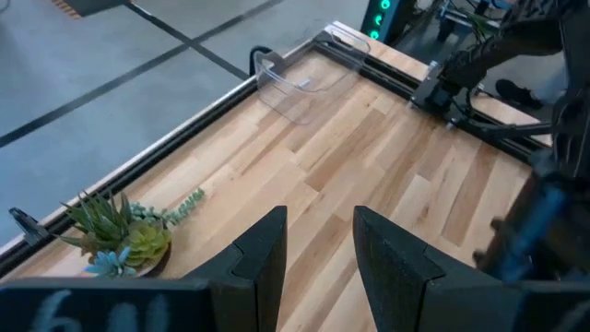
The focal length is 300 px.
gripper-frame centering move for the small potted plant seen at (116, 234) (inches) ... left: 9.9, down: 6.4
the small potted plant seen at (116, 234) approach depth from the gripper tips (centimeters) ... 24.2
